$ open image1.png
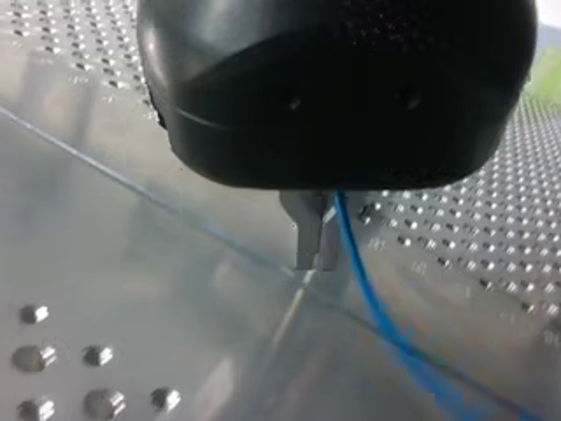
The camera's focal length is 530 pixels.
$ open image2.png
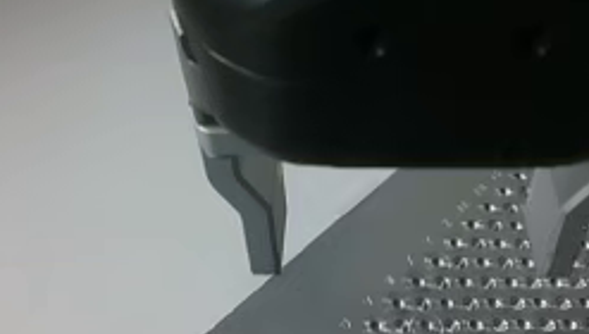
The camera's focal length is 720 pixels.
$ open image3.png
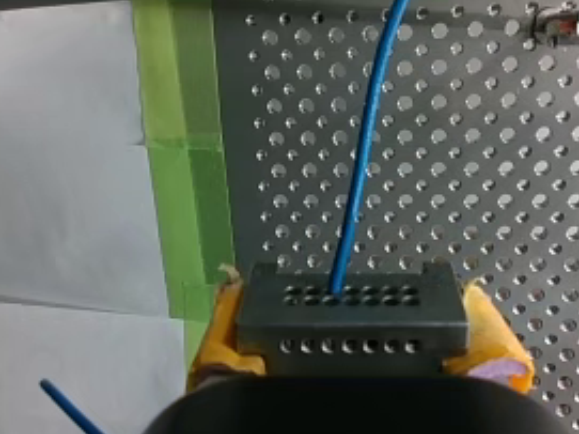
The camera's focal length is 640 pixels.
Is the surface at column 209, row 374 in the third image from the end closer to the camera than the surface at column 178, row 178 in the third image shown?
yes
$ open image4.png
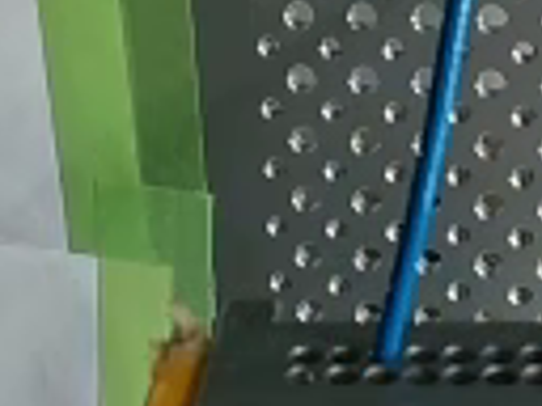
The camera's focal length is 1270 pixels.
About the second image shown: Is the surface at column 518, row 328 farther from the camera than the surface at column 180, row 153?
no
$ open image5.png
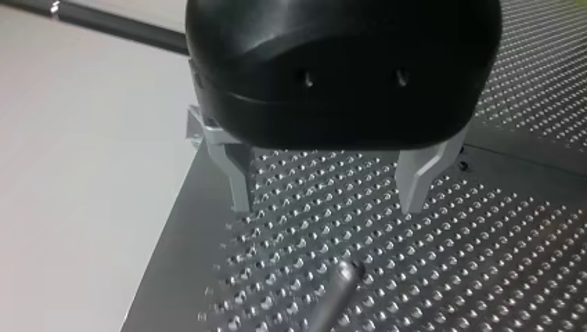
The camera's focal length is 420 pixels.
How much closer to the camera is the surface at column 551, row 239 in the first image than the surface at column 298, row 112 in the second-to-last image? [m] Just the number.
0.095
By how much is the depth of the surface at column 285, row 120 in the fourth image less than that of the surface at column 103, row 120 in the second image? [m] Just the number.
0.062
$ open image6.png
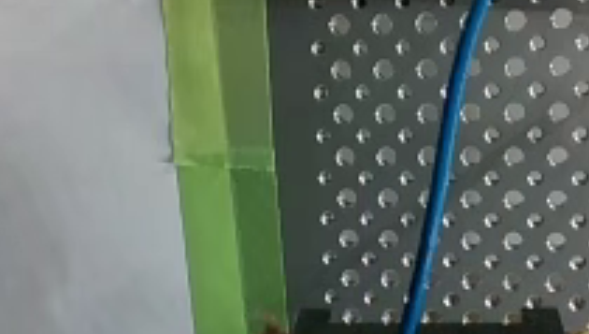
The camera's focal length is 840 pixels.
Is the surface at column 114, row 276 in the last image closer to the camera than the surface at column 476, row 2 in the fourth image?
no
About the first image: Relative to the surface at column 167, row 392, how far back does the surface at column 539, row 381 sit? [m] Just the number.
0.061
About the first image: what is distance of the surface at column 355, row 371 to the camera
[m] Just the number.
0.158
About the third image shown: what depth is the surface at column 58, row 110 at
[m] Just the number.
0.429
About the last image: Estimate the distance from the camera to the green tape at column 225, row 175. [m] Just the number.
0.422
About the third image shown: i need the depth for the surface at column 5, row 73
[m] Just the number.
0.431
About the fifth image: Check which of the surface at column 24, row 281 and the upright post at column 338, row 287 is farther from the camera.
surface at column 24, row 281
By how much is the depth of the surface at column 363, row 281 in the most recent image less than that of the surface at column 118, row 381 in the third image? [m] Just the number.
0.070
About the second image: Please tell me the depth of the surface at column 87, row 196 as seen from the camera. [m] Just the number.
0.425
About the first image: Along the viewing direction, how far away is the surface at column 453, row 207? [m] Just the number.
0.295
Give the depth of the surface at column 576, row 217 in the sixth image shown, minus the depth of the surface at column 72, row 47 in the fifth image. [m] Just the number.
-0.122
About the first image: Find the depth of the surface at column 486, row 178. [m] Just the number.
0.362
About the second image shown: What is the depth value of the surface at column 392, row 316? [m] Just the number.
0.386
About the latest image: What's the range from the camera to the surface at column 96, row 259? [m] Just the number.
0.452
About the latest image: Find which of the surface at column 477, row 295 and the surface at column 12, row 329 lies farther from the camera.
surface at column 12, row 329
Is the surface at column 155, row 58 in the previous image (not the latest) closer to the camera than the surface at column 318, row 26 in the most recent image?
no
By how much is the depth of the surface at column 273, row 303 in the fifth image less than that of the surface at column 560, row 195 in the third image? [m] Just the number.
0.055
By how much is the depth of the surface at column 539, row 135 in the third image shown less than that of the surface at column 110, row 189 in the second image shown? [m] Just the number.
0.062
